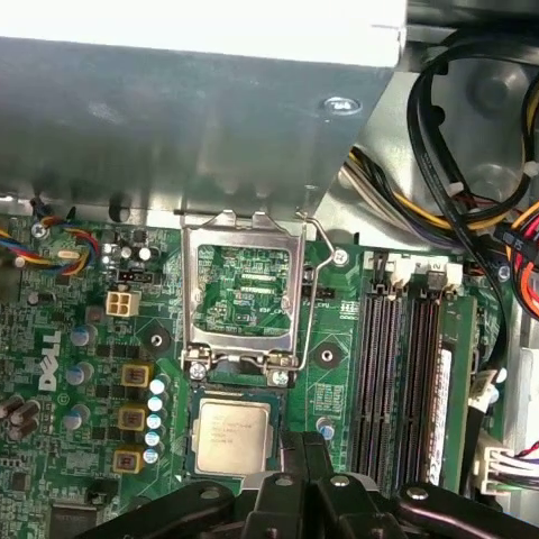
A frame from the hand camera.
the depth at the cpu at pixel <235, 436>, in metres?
0.190 m

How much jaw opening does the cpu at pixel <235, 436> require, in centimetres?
3.4 cm

